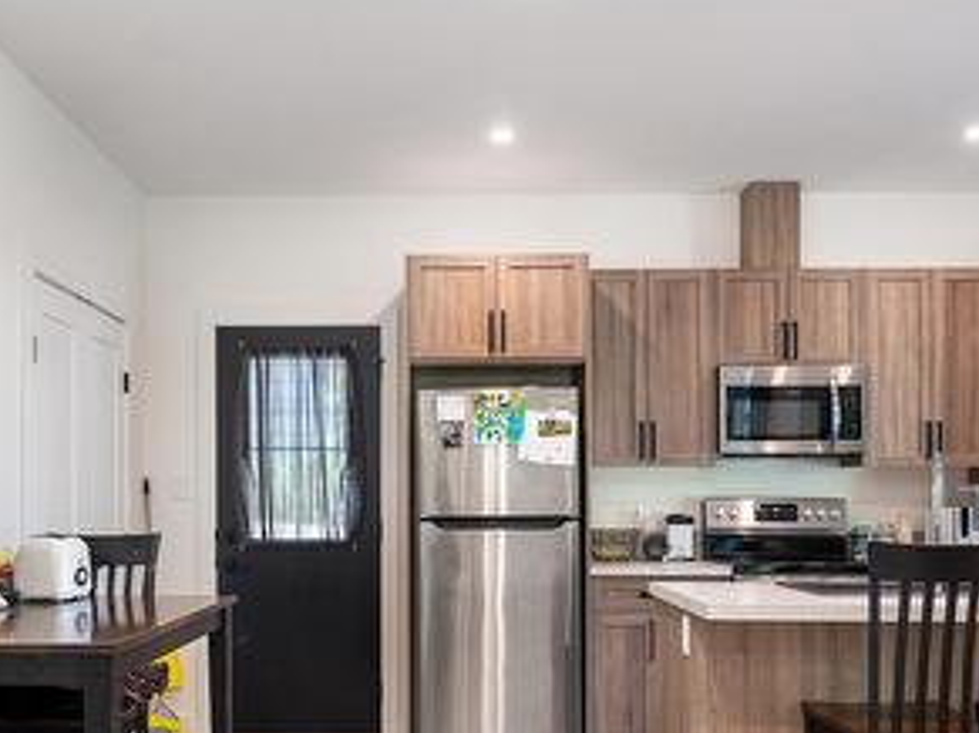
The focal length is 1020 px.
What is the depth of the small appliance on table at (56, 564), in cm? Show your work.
Edge pixels: (11, 568), (92, 568)
Real size ≈ 22.7 cm
Apparent size = 92 - 11 = 81 px
Depth = focal length · real size / apparent size = 1020 · 22.7 / 81 = 285.9 cm
